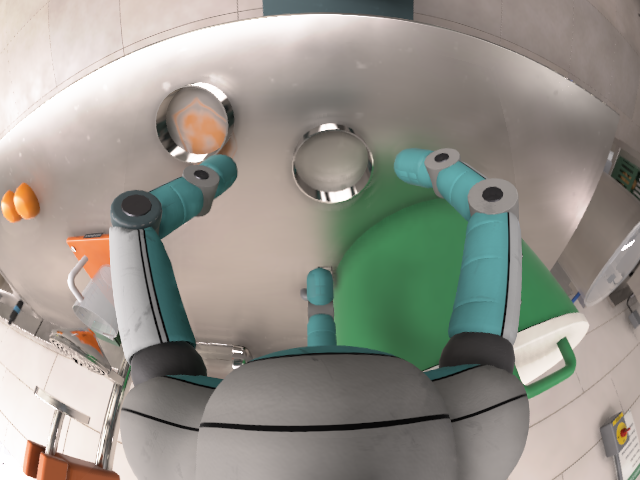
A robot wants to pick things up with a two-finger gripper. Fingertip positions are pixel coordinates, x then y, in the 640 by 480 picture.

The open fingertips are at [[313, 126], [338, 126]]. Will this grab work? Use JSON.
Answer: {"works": false, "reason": "too_narrow"}

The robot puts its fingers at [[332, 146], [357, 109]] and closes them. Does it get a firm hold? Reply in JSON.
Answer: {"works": true}

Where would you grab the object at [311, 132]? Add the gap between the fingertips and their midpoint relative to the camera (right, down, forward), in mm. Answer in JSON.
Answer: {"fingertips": [[323, 114], [327, 137]], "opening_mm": 25, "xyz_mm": [6, -114, 236]}

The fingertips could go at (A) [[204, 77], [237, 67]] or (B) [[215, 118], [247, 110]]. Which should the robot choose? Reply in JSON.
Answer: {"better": "B", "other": "finger_hits_object"}

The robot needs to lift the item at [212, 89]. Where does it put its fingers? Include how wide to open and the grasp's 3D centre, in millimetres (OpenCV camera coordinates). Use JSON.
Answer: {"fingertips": [[217, 110], [239, 99]], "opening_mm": 26, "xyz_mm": [-91, -134, 215]}

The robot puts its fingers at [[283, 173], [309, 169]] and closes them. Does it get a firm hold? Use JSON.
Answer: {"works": true}

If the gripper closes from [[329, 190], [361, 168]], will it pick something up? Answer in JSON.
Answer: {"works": false, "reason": "too_narrow"}

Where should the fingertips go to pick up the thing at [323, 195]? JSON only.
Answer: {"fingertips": [[332, 209], [333, 177]]}

